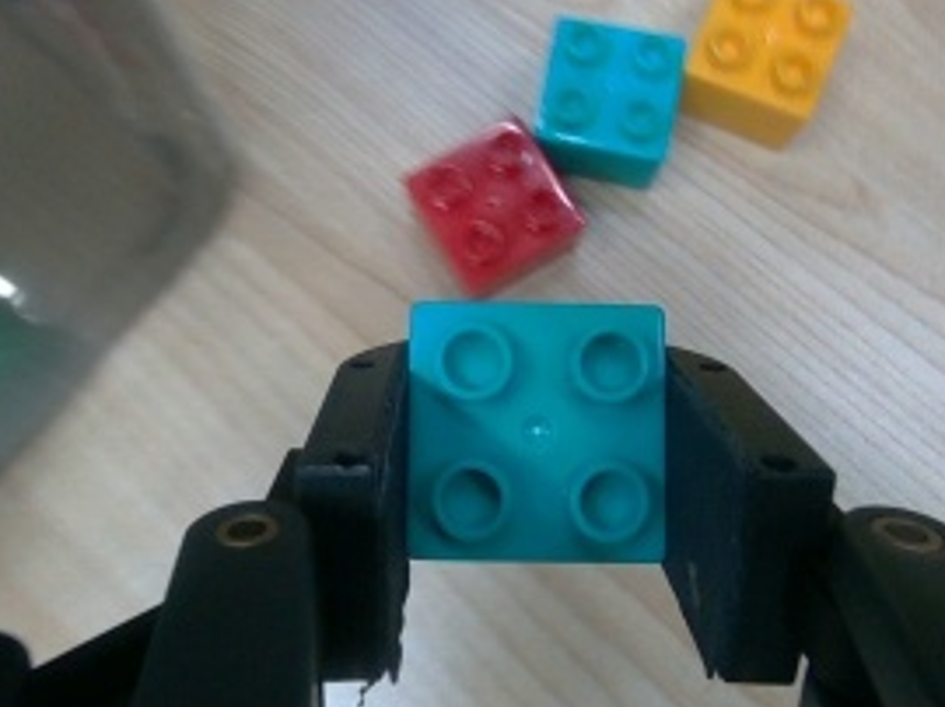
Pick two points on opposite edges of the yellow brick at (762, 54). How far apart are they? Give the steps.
Actual size ≈ 3.1 cm
Edges: (697, 29), (824, 79)
Apparent size = √((824 - 697)² + (79 - 29)²) = 136 px
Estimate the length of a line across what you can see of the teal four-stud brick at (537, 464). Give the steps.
Actual size ≈ 3.2 cm
Edges: (537, 306), (537, 558)
Apparent size = 558 - 306 = 252 px
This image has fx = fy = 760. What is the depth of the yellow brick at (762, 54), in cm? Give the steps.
Distance = focal length · actual size / apparent size = 760 · 3.1 / 136 = 17.3 cm
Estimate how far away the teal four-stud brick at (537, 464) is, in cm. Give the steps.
Distance = focal length · actual size / apparent size = 760 · 3.2 / 252 = 9.7 cm
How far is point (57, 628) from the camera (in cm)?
18.5
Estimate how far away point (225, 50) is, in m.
0.204
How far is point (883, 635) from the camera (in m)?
0.060
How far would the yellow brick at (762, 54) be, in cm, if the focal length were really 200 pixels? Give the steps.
Distance = focal length · actual size / apparent size = 200 · 3.1 / 136 = 4.6 cm
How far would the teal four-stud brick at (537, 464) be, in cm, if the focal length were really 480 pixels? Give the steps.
Distance = focal length · actual size / apparent size = 480 · 3.2 / 252 = 6.1 cm
